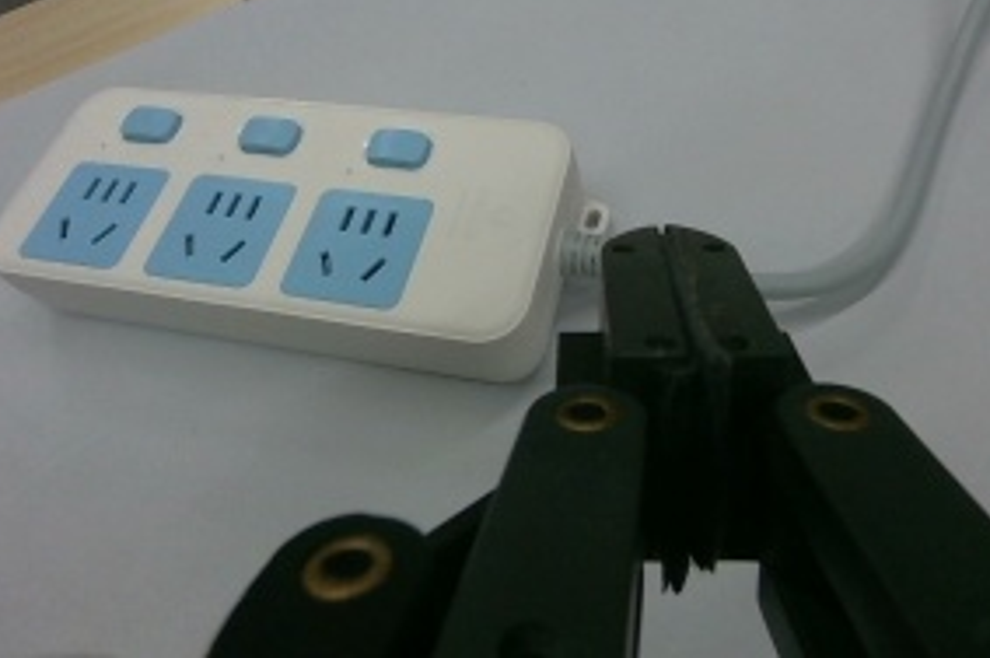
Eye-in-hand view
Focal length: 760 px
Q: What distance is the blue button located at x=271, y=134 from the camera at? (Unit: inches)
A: 8.8 in
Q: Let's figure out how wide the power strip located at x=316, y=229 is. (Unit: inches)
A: 2.8 in
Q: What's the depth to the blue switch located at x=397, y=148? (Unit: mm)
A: 214 mm
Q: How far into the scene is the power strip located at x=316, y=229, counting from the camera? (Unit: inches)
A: 8.1 in
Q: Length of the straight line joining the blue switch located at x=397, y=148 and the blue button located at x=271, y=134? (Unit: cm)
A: 4.1 cm
